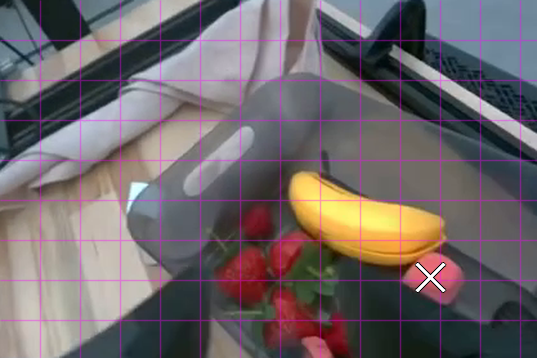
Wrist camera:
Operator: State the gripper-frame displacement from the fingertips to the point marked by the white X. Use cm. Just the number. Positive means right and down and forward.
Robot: (9.2, 5.8, 9.6)
